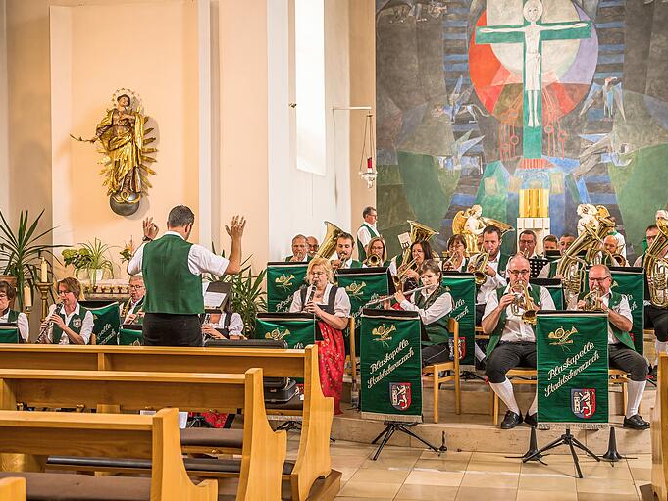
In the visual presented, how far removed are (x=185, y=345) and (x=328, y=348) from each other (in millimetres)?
1607

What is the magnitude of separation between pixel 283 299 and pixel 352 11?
35.8 feet

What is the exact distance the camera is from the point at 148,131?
33.0 feet

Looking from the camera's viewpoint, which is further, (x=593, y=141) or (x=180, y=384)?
(x=593, y=141)

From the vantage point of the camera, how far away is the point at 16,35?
1031cm

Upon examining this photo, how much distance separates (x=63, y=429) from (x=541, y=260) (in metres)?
7.08

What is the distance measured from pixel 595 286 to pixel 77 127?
607 centimetres

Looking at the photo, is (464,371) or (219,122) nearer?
(464,371)

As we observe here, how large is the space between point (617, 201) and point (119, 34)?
34.3ft

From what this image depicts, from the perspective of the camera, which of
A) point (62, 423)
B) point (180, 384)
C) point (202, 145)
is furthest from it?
point (202, 145)

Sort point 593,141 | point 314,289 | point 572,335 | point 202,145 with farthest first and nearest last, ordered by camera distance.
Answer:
point 593,141 → point 202,145 → point 314,289 → point 572,335

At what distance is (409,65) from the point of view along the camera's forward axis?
1801 cm

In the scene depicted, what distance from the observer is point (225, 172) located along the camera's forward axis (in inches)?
406

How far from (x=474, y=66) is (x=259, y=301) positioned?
9.70m

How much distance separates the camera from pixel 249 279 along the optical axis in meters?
9.41

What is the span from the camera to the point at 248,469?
4.00 metres

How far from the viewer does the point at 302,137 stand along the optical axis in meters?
14.8

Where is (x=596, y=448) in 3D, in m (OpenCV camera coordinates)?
(1.88, 1.42, 6.53)

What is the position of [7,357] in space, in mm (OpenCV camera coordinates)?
(-1843, 603, 5126)

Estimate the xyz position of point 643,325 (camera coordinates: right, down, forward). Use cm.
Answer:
(273, 67, 804)

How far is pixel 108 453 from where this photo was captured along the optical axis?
302 centimetres

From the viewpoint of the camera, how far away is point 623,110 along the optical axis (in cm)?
1713
